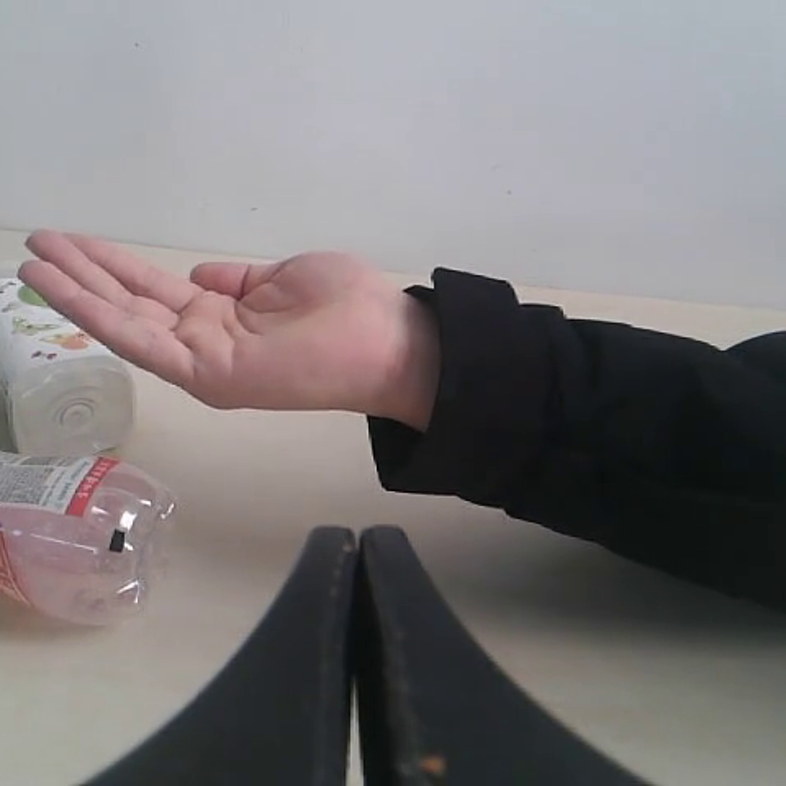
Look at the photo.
The black sleeve @ (x=650, y=444) sits 7.7 in from the gripper's fingertips.
